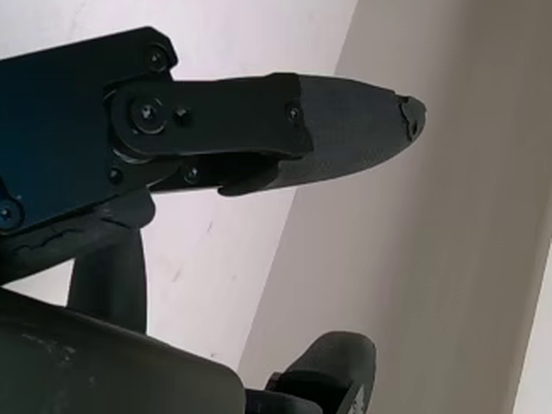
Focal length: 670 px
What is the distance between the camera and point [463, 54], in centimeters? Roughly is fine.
82cm

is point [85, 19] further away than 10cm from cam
Yep

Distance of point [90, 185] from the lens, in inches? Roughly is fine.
3in

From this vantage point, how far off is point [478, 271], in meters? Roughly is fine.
0.78m

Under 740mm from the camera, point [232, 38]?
Yep

